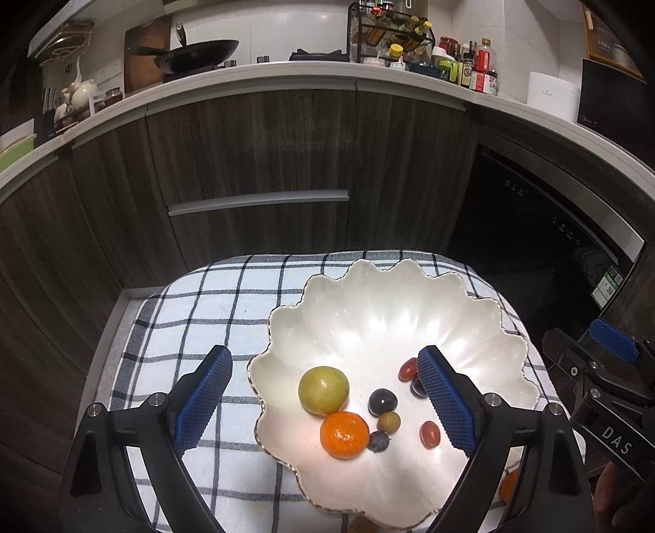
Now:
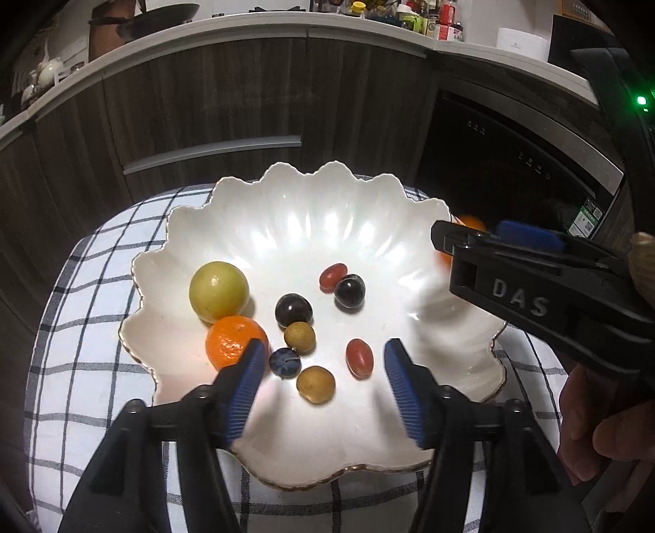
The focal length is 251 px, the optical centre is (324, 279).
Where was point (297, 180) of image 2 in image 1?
[375, 276]
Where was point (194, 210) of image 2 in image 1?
[290, 310]
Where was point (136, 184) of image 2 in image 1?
[180, 225]
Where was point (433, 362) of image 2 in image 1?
hidden
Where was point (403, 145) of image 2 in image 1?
[443, 198]
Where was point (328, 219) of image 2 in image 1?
[401, 313]
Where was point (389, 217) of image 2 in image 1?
[451, 312]
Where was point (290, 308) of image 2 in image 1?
[382, 401]
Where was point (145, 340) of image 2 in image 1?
[271, 437]
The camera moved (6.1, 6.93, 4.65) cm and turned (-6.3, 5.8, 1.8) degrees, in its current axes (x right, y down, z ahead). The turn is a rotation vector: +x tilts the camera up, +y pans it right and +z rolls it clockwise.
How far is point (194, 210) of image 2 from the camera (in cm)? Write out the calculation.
Match in image 1: (290, 310)
Lens distortion: too large to triangulate
Depth by eye ~ 20.4 cm
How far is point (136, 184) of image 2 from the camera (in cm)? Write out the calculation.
Match in image 1: (180, 225)
Lens distortion: too large to triangulate
Depth by eye ~ 59.6 cm
